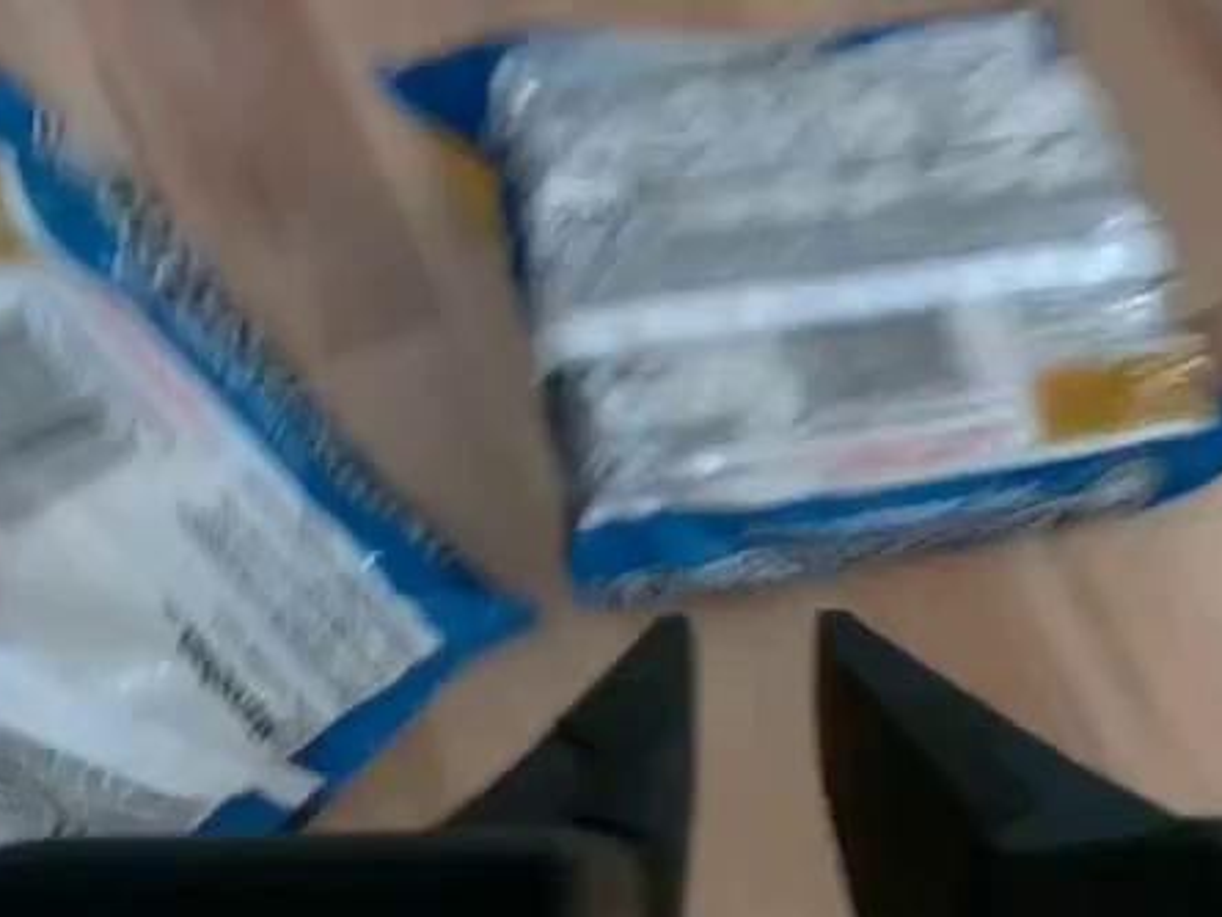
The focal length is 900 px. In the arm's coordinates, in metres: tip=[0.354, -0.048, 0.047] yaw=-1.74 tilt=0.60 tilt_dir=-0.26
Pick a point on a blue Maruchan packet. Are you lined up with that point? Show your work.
Blue Maruchan packet: at (876, 370)
Going straight down, the gripper lands at: (714, 670)
Error right in the image ≈ 0.025 m
Error up in the image ≈ 0.048 m
Image right, in the arm's axes = (cos(yaw), sin(yaw)) = (cos(-1.74), sin(-1.74)) = (-0.168, -0.986)
Image up, in the arm's axes = (-sin(yaw), cos(yaw)) = (0.986, -0.168)
Move = error right × image right + error up × image up = 0.025 × (-0.168, -0.986) + 0.048 × (0.986, -0.168) = (0.043, -0.033) m
New position = tip + move = (0.354, -0.048) + (0.043, -0.033) = (0.397, -0.081) m
Distance to move = √(0.043² + (-0.033)²) = 0.054 m
Lined up (within 0.02 m)? 0.054 ≥ 0.02, so no
